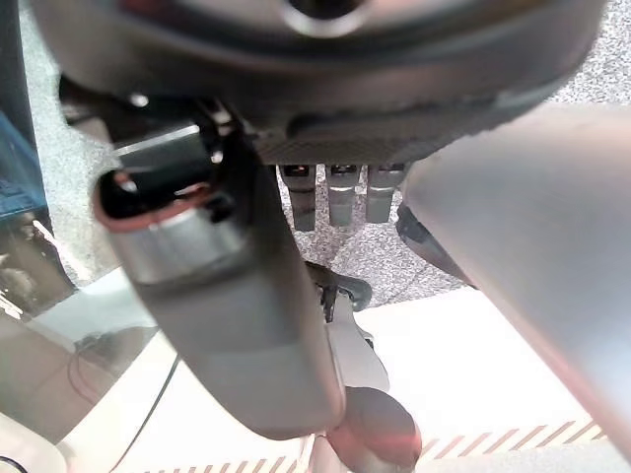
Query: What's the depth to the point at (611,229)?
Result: Roughly 8.1 centimetres.
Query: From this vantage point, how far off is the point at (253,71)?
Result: It's about 4.8 centimetres away.
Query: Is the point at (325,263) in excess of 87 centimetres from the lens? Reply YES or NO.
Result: NO
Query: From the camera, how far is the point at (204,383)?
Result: 7.8 centimetres.
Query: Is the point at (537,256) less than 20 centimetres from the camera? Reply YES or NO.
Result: YES
